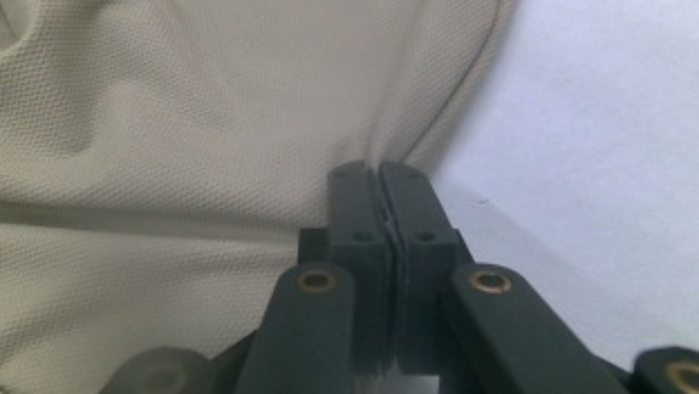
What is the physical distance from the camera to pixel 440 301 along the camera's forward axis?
0.077 meters

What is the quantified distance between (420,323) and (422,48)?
6.1 cm

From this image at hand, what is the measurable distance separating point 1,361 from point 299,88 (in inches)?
3.78

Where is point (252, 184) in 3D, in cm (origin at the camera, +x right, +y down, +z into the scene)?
(-2.2, -0.3, 11.1)

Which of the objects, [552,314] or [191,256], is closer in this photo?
[552,314]

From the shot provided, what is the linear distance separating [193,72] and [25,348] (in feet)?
0.263

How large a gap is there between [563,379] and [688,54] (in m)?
0.108

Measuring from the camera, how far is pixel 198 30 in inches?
5.61

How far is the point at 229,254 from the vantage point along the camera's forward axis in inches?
4.52

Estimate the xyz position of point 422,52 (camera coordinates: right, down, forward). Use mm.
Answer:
(16, -32, 108)

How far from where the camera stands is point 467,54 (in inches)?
4.27

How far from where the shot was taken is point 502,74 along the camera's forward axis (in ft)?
0.366

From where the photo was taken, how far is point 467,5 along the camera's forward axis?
0.111 m

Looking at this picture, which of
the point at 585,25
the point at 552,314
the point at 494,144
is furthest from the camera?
the point at 585,25

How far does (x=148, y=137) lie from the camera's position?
0.390ft

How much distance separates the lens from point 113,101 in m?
0.128

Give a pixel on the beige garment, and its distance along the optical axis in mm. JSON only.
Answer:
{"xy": [166, 74], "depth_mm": 132}

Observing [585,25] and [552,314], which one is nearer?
[552,314]
